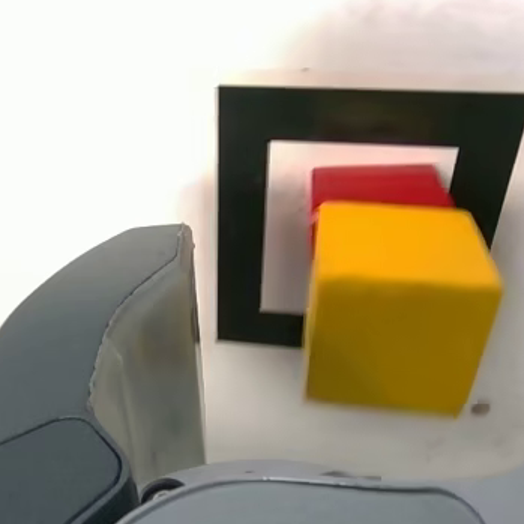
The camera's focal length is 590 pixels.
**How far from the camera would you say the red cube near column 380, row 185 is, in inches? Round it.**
7

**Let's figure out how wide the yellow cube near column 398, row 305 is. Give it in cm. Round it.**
4

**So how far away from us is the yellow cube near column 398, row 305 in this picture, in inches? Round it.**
5

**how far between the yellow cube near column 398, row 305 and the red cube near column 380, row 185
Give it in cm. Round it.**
6

